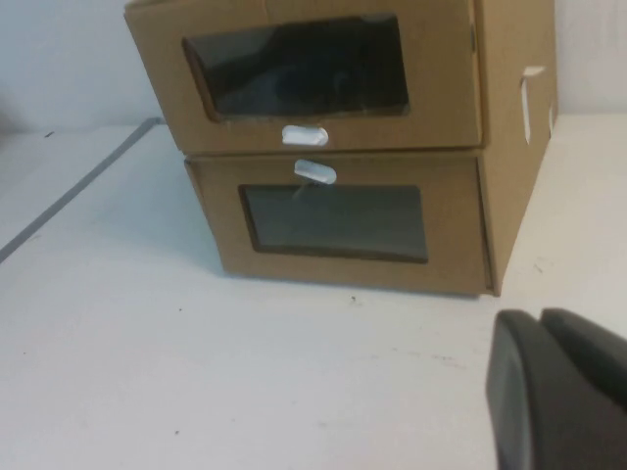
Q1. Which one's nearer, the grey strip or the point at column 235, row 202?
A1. the point at column 235, row 202

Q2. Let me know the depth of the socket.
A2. not found

